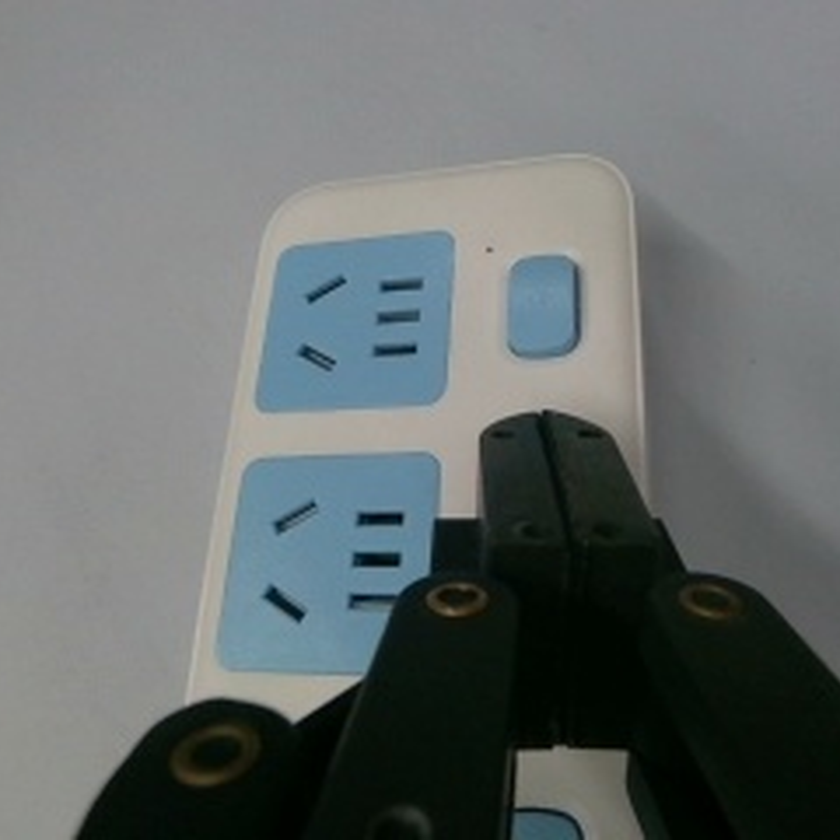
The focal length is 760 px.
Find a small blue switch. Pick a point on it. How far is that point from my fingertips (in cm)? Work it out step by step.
Where the fingertips would meet: at (521, 464), depth ≈ 11.2 cm
Small blue switch: at (540, 278), depth ≈ 12.6 cm
Ahead = object depth − fingertip depth = 12.6 − 11.2 = 1.4 cm
Right of the fingertips ≈ 0.4 cm
Down from the fingertips ≈ -3.0 cm
Total distance = √(ahead² + right² + down²) = √(1.4² + 0.4² + (-3.0)²) = 3.3 cm
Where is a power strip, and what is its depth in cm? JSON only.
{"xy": [442, 302], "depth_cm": 13.0}
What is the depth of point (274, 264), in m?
0.143
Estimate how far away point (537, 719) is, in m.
0.077
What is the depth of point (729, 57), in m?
0.171
